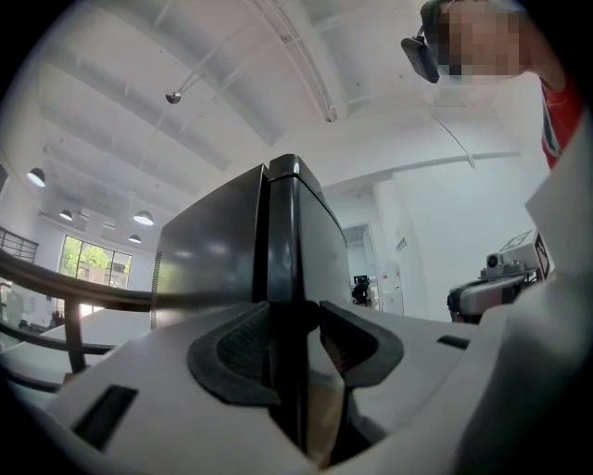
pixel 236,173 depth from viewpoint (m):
2.9
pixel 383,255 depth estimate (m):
2.9
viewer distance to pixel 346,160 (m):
1.6
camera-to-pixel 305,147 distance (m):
2.0
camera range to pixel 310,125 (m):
2.1
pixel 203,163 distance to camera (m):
2.9
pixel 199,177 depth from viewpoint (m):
3.4
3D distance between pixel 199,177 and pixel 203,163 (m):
0.6
